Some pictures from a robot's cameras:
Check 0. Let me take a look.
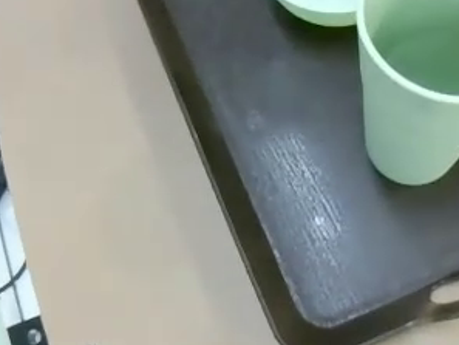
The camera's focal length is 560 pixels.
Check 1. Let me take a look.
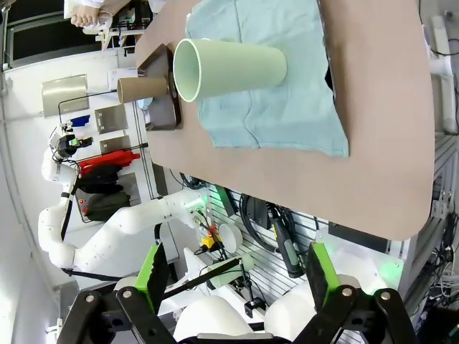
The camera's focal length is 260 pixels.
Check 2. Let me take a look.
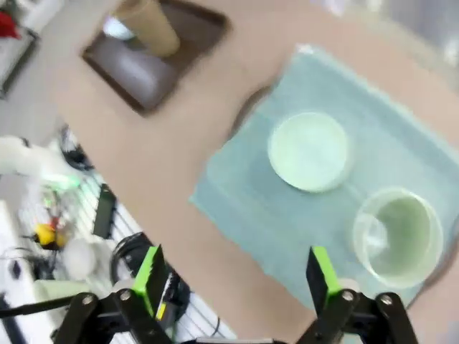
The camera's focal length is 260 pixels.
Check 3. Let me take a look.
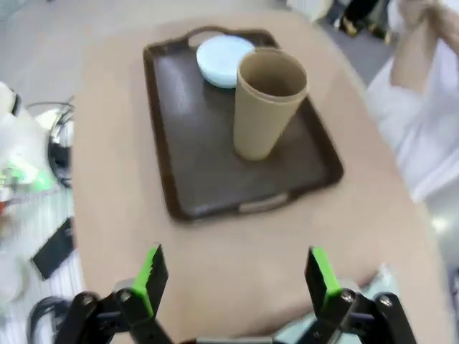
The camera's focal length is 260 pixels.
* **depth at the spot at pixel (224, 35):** 54 centimetres
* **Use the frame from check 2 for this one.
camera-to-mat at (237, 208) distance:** 40 centimetres
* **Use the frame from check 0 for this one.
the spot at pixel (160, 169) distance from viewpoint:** 42 centimetres
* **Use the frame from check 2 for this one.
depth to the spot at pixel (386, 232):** 33 centimetres
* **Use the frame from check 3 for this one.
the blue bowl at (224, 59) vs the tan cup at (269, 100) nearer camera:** The tan cup
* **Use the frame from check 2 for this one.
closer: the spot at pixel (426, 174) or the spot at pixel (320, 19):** The spot at pixel (426, 174)
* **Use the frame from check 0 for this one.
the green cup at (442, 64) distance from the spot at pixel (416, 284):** 14 centimetres
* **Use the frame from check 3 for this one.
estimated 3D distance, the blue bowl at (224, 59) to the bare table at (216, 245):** 31 centimetres
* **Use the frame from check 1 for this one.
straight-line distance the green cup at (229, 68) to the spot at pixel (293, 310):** 40 centimetres
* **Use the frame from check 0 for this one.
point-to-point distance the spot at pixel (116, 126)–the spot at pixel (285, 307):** 19 centimetres
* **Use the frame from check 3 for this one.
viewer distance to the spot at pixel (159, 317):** 31 centimetres
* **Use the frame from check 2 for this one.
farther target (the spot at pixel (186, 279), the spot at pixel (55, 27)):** The spot at pixel (55, 27)
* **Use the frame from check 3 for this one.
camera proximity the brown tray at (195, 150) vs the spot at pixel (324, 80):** The brown tray at (195, 150)
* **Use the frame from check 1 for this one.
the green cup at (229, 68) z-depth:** 32 centimetres
